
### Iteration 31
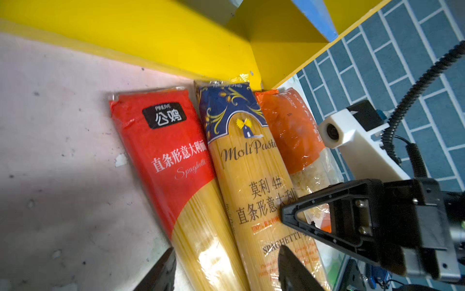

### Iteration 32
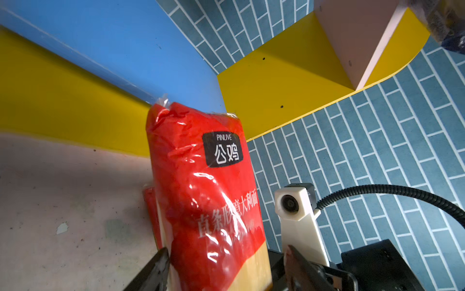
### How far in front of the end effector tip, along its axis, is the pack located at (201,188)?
0.015 metres

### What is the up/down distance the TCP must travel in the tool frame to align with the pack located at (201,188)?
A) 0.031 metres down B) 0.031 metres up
B)

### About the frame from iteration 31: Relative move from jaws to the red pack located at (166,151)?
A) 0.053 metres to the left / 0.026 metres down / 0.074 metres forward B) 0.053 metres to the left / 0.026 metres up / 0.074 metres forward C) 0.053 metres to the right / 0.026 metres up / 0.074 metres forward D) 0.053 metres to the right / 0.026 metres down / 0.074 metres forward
B)

